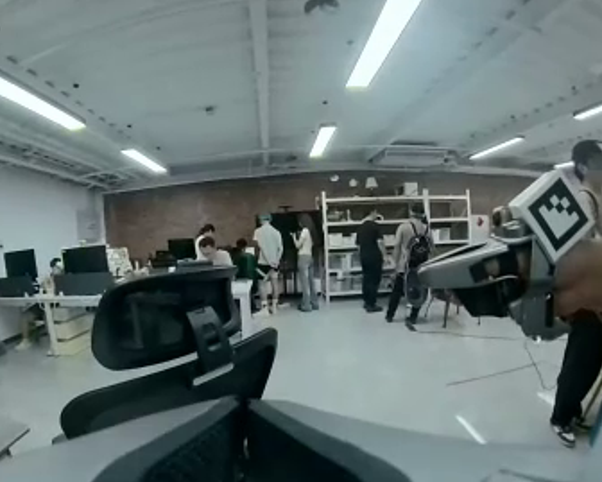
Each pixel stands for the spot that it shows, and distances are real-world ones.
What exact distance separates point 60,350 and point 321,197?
16.160 feet

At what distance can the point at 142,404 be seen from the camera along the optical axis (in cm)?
36.0

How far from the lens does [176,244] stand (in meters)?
4.65

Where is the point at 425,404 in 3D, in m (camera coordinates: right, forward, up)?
(0.988, 1.823, -1.180)

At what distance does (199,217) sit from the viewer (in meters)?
4.99

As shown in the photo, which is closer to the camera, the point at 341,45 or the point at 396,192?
the point at 341,45

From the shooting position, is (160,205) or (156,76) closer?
(156,76)

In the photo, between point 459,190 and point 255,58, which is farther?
point 459,190

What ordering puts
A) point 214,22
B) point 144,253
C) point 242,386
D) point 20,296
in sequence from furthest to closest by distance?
1. point 144,253
2. point 20,296
3. point 214,22
4. point 242,386

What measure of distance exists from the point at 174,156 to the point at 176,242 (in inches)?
64.79

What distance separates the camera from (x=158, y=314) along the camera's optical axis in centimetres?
45.0

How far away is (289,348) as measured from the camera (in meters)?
2.94

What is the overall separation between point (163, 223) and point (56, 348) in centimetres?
312.9

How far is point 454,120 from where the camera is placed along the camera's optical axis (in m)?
4.07

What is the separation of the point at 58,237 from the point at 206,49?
4.38 metres

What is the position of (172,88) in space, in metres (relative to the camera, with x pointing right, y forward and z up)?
(-1.326, 2.588, 1.737)

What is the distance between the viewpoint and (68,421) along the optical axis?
26.7 centimetres

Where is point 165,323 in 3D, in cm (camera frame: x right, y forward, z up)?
(-25.5, 45.7, -15.9)

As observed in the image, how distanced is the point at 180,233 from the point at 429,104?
4.60 m

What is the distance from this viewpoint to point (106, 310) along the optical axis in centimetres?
38.6

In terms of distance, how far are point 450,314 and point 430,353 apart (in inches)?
60.83

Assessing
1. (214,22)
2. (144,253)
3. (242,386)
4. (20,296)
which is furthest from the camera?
(144,253)

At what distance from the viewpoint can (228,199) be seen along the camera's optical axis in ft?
16.61
